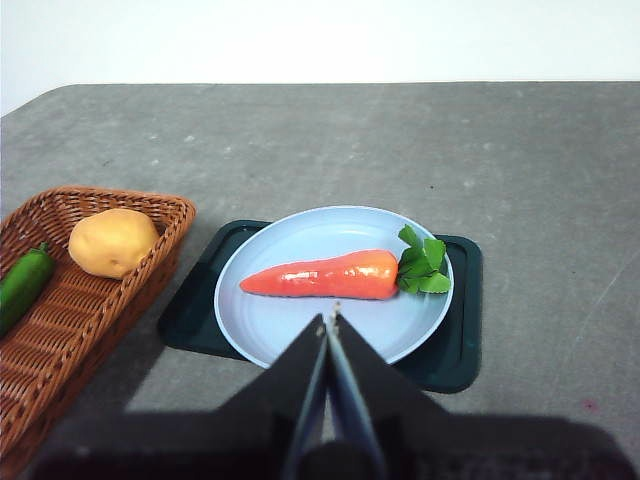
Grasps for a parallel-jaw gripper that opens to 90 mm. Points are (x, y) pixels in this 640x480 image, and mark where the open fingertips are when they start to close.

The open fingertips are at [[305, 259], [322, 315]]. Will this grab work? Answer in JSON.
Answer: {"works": true}

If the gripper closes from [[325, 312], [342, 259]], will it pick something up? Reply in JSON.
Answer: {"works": true}

